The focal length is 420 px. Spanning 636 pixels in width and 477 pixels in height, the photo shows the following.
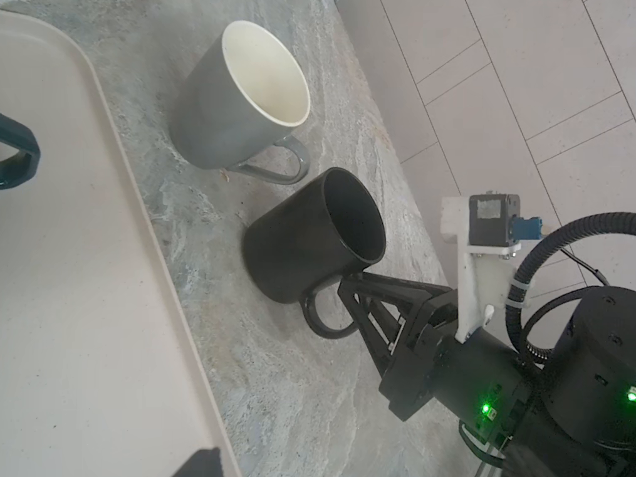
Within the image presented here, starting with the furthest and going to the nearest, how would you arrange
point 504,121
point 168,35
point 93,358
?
point 504,121 → point 168,35 → point 93,358

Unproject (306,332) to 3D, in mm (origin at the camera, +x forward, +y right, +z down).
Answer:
(394, -8, 81)

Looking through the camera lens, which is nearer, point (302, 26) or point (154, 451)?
point (154, 451)

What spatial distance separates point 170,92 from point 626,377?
0.376 metres

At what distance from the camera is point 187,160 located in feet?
1.217

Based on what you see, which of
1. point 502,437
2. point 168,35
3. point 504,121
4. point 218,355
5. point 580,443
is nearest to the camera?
point 580,443

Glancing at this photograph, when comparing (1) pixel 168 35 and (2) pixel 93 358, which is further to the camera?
(1) pixel 168 35

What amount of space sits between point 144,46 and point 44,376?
0.253m

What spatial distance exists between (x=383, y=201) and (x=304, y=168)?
0.158 meters

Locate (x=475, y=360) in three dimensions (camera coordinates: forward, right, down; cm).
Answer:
(26.3, 10.2, 7.3)

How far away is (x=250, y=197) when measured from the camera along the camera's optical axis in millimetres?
399

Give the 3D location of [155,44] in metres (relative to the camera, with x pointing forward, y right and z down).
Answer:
(0.382, -0.140, -0.160)

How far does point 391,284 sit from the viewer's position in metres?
0.326

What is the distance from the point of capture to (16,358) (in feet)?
0.812

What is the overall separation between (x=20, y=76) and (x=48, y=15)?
0.059 m

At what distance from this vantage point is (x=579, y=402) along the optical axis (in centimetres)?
20.2

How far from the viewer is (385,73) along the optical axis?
70.2 centimetres

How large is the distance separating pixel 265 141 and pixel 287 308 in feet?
0.464

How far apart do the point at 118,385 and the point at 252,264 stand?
130 mm

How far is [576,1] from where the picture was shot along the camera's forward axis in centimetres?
51.1

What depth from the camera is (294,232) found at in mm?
342

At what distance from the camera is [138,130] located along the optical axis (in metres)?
0.342

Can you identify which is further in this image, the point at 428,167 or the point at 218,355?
the point at 428,167
